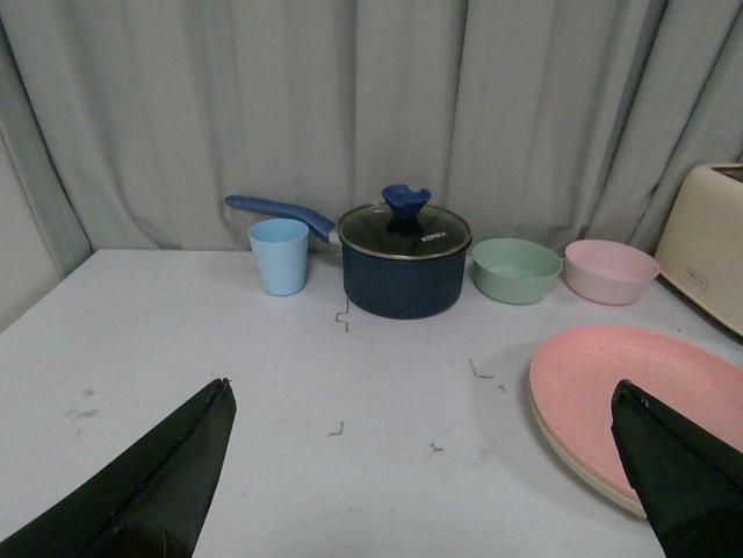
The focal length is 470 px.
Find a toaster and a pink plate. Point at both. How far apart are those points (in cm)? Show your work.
Toaster: pixel (700, 249), depth ≈ 58.9 cm
Pink plate: pixel (578, 366), depth ≈ 47.5 cm
Difference across the image ≈ 24.6 cm
Depth difference = 58.9 − 47.5 = 11.4 cm
Total distance = √(difference across the image² + depth difference²) = √(24.6² + 11.4²) = 27.1 cm
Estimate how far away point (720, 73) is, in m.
0.550
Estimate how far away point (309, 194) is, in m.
0.639
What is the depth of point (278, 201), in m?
0.637
